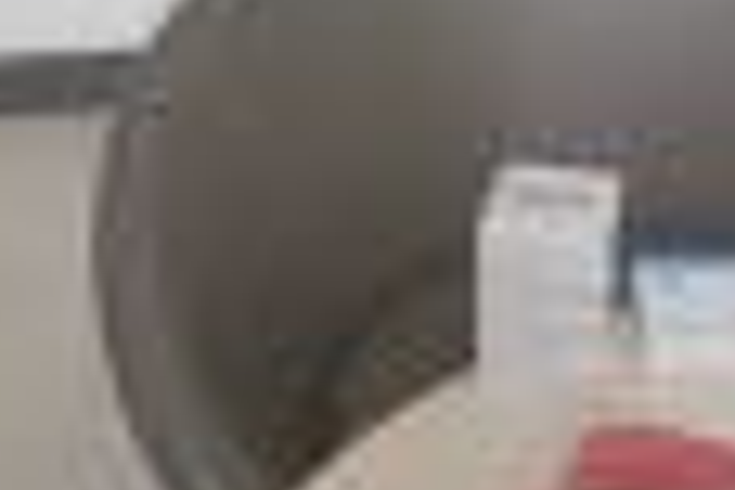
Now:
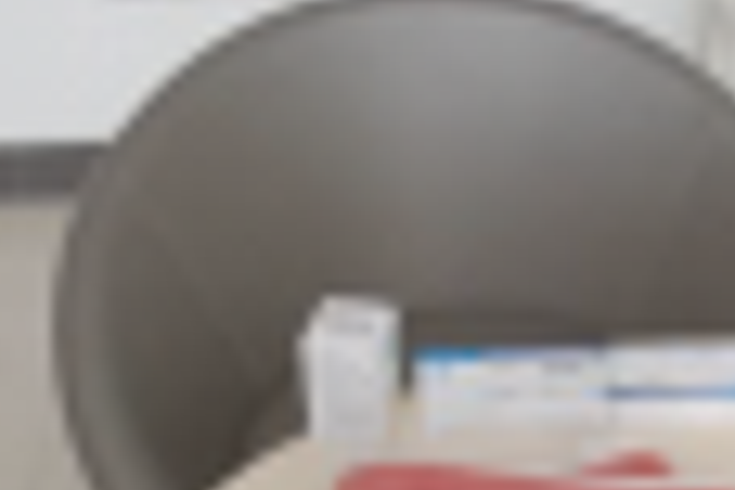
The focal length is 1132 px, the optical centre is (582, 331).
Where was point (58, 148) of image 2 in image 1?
[112, 57]
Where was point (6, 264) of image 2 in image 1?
[49, 182]
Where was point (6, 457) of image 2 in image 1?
[48, 393]
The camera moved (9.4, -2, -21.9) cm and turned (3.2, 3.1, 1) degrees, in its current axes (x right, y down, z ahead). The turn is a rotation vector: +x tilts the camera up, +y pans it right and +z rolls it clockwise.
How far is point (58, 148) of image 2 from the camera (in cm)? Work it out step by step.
Same point in image 1: (112, 57)
Lens distortion: too large to triangulate
Depth by eye ≈ 241.2 cm
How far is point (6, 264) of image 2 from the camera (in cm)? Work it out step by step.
Same point in image 1: (49, 182)
Lens distortion: too large to triangulate
Depth by eye ≈ 222.9 cm
